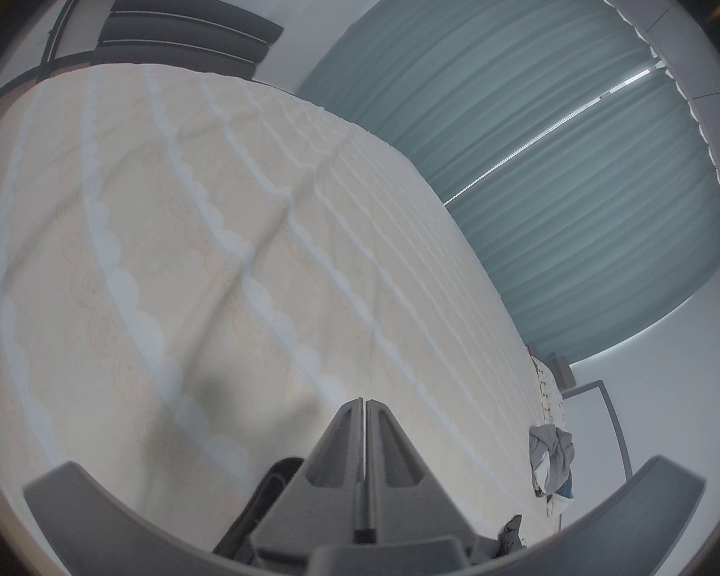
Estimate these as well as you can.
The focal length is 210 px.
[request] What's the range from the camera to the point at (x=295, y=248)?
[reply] The camera is 18.0 centimeters from the point at (x=295, y=248).
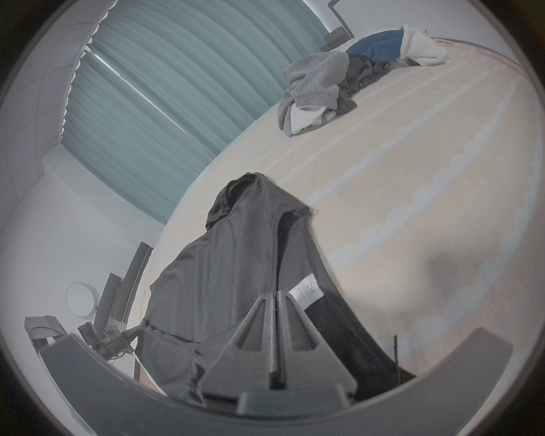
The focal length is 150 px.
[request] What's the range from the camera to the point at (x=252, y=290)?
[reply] The camera is 14.7 centimeters from the point at (x=252, y=290).
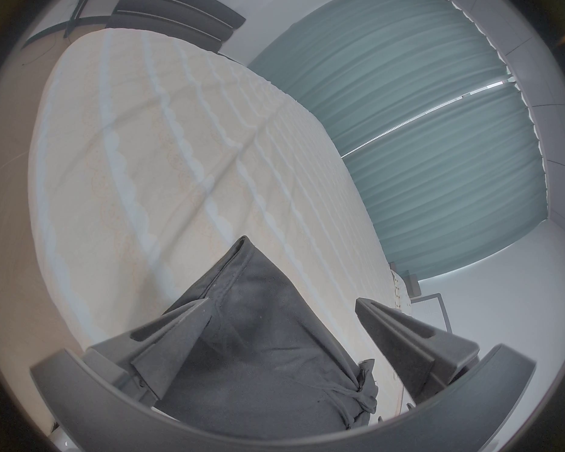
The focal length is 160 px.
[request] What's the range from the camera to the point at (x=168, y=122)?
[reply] The camera is 14.0 centimeters from the point at (x=168, y=122).
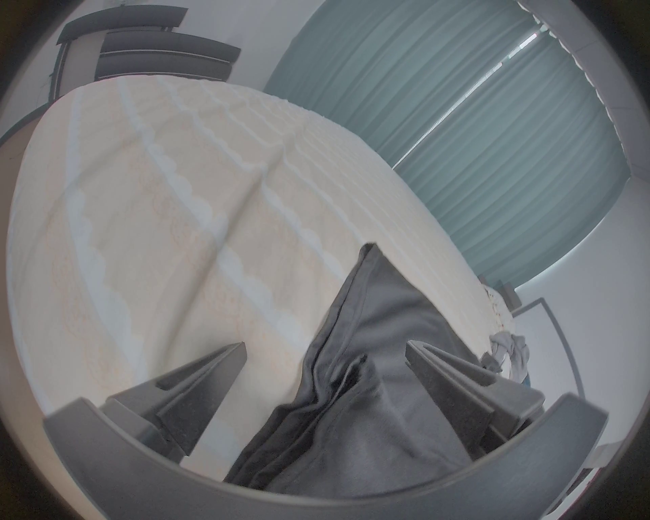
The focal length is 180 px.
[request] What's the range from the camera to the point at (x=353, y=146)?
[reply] The camera is 61.4 centimeters from the point at (x=353, y=146).
